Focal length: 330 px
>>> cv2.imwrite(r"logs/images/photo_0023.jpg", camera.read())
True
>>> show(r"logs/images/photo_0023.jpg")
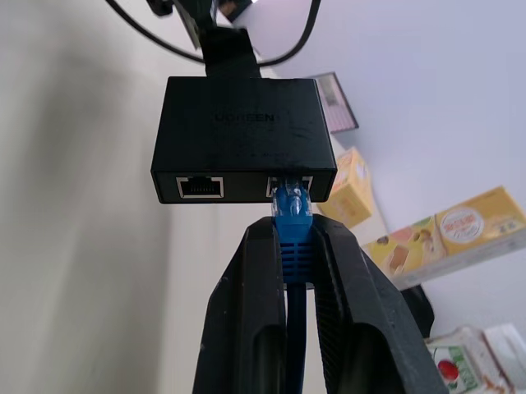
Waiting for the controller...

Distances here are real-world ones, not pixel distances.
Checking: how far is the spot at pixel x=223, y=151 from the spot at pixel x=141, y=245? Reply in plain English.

The spot at pixel x=141, y=245 lies at a distance from the spot at pixel x=223, y=151 of about 11.8 centimetres.

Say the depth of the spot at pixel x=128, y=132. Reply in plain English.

The spot at pixel x=128, y=132 sits 24.6 centimetres from the camera.

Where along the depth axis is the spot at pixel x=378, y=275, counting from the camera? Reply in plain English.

The spot at pixel x=378, y=275 lies at roughly 7.0 centimetres from the camera.

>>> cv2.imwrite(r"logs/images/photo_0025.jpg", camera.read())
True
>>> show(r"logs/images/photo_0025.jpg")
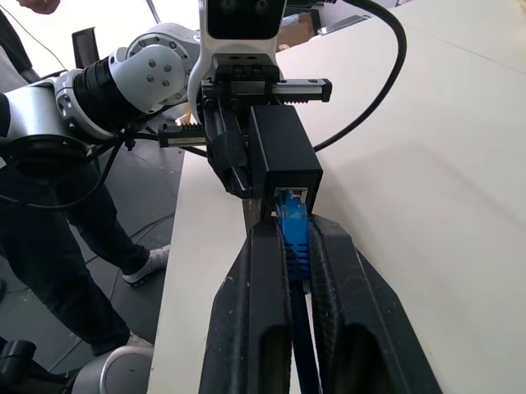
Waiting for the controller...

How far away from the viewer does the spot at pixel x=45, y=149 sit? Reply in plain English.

From the lens, the spot at pixel x=45, y=149 is about 26.3 centimetres away.

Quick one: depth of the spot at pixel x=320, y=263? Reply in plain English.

The camera sees the spot at pixel x=320, y=263 at a depth of 7.2 centimetres.

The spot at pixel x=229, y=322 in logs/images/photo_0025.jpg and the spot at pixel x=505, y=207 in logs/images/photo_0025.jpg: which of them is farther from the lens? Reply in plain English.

Seen from the camera, of the spot at pixel x=229, y=322 in logs/images/photo_0025.jpg and the spot at pixel x=505, y=207 in logs/images/photo_0025.jpg the further one is the spot at pixel x=505, y=207 in logs/images/photo_0025.jpg.

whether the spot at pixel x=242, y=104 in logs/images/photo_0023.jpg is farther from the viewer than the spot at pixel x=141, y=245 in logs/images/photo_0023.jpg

Nope.

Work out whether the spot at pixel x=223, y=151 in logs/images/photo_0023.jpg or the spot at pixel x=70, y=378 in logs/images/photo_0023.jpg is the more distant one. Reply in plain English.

Between the spot at pixel x=70, y=378 in logs/images/photo_0023.jpg and the spot at pixel x=223, y=151 in logs/images/photo_0023.jpg, the one that lies farther from the camera is the spot at pixel x=70, y=378 in logs/images/photo_0023.jpg.

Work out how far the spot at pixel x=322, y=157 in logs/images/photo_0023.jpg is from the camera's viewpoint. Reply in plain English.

The spot at pixel x=322, y=157 in logs/images/photo_0023.jpg has a depth from the camera of 11.6 centimetres.

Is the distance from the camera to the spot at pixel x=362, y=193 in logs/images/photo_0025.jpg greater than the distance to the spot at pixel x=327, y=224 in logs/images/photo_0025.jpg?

Yep.

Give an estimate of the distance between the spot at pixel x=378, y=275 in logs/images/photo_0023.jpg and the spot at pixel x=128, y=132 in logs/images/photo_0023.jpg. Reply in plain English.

Measured in 3D, the distance from the spot at pixel x=378, y=275 in logs/images/photo_0023.jpg to the spot at pixel x=128, y=132 in logs/images/photo_0023.jpg is 22.6 centimetres.

